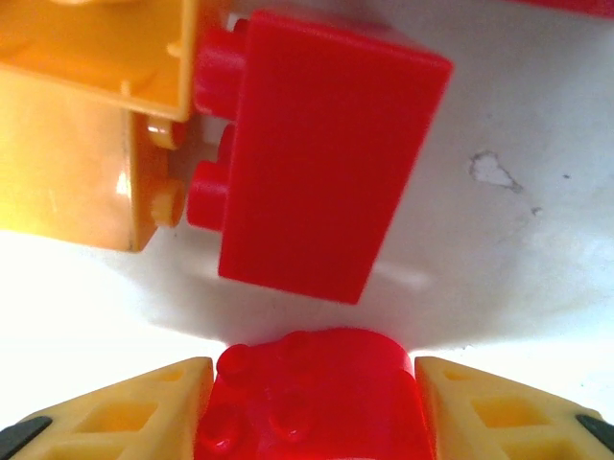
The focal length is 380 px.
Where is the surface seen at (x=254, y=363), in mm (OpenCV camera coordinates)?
(-12, 30, 88)

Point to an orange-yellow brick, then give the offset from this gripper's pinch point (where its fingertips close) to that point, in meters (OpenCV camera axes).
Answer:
[86, 125], offset (-0.032, -0.051, -0.040)

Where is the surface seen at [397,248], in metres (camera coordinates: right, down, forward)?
(0.020, 0.003, 0.084)

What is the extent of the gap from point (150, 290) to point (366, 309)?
54 mm

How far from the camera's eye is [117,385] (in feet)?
0.24

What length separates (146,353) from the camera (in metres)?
0.11

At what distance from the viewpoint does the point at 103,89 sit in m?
0.04

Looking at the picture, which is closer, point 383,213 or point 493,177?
point 383,213

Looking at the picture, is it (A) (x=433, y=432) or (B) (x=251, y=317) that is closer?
(A) (x=433, y=432)

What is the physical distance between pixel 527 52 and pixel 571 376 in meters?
0.09

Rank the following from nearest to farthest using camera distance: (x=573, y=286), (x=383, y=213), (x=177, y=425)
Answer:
(x=383, y=213)
(x=177, y=425)
(x=573, y=286)

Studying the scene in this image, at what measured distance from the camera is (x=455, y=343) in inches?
3.92

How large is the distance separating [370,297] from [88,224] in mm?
62

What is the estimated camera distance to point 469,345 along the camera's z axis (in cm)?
10.0

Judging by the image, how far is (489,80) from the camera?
0.06 metres

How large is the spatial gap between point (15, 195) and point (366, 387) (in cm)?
7.5

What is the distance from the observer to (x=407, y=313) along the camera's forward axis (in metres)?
0.09

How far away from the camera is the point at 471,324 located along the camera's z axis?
0.10 m
